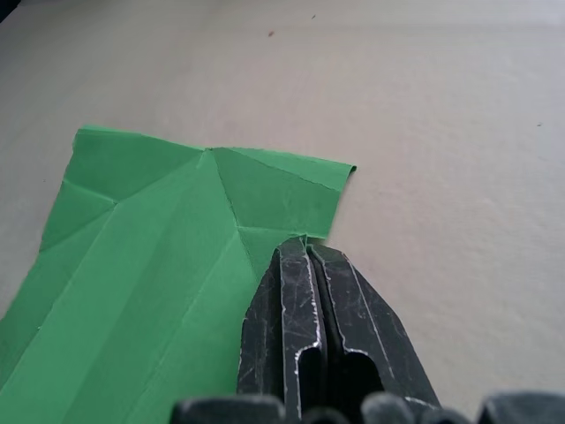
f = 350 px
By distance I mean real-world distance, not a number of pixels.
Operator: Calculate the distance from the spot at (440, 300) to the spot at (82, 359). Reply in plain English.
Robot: The distance is about 4.8 inches.
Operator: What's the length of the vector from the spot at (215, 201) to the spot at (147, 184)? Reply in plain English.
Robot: Roughly 1.6 inches.
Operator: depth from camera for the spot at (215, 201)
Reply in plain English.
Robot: Somewhere near 5.2 inches.
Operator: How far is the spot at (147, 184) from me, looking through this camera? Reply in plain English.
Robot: 6.1 inches from the camera.
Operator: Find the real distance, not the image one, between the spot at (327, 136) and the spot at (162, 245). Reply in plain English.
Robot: That's roughly 2.9 inches.
